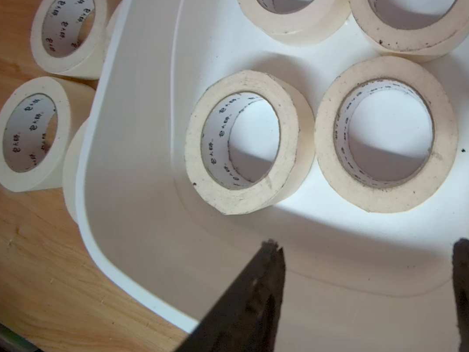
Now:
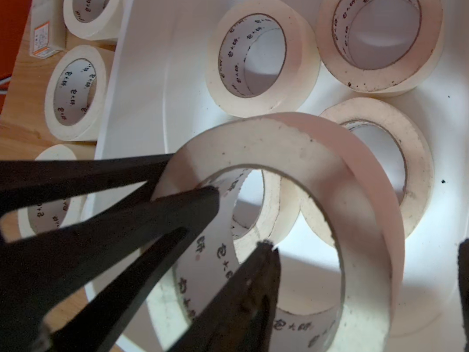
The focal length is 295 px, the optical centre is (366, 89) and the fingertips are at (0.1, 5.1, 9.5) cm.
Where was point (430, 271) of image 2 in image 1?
[441, 237]
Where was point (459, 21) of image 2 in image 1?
out of view
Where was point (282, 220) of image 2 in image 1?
[297, 171]
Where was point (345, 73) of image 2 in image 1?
[377, 30]
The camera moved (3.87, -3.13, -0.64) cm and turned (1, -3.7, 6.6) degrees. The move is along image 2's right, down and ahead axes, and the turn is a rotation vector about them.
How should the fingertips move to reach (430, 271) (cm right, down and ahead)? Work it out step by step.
Match in image 1: (441, 237)
Lens distortion: small
Without the rotation = (441, 237) rotated by (-1, 3.7, -6.6) degrees = (480, 236)
Parallax in x = 480 - 430 = 50 px
Pixels from centre = 480 - 366 = 114 px
Depth = (focal length · move right - pixels from centre · move ahead) / parallax = (295 · 3.87 - 114 · (-0.64)) / 50 = (1141.65 - (-72.96)) / 50 = 1214.61 / 50 = 24.3 cm
Right of the camera ≈ 5.3 cm
Down from the camera ≈ 14.0 cm
From the fingertips = (right, down, depth) - fingertips = (5.3, 14.0, 24.3) - (0.1, 5.1, 9.5) = (5.2, 8.9, 14.8) cm
Between the fingers? no
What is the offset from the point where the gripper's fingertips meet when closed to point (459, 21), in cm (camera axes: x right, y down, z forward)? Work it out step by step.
Match in image 1: out of view, so can't triangulate
Estimated depth ≈ 27.2 cm
Right of the camera ≈ 8.6 cm
Down from the camera ≈ -5.8 cm
From the fingertips = (right, down, depth) - fingertips = (8.6, -5.8, 27.2) - (0.1, 5.1, 9.5) = (8.5, -10.9, 17.7) cm
Between the fingers? no
